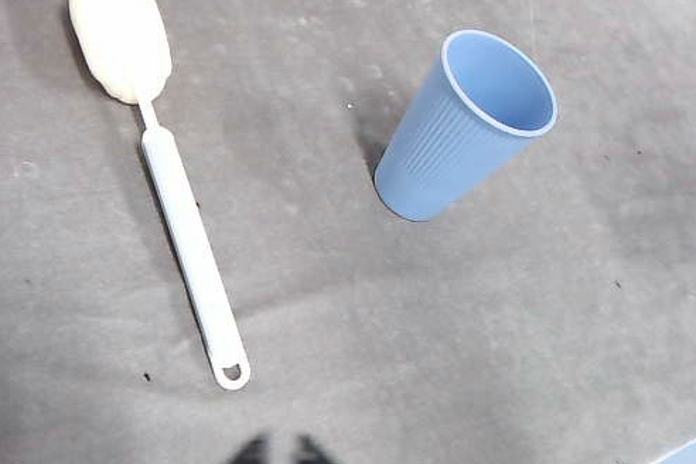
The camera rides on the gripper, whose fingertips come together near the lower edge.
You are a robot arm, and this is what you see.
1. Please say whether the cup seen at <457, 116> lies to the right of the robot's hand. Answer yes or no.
Yes.
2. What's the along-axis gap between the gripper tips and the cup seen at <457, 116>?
278 mm.
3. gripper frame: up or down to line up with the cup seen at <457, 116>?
Up.
